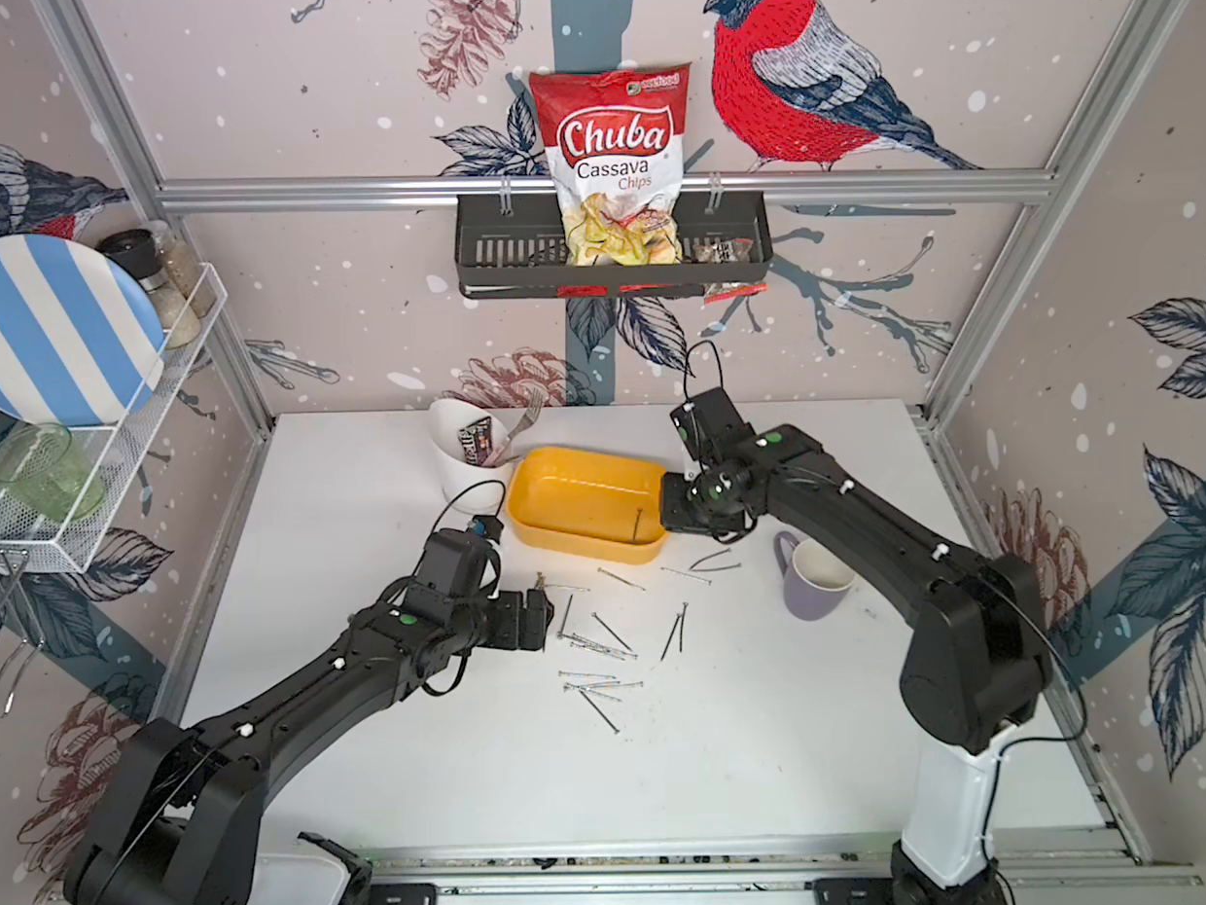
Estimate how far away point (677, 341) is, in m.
1.188
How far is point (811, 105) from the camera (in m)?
0.907
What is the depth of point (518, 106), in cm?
90.2
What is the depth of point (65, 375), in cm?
74.8
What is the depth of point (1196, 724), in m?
0.778
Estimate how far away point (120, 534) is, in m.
0.911
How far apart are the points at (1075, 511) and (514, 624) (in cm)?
80.2
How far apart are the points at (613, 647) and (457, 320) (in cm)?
57.3
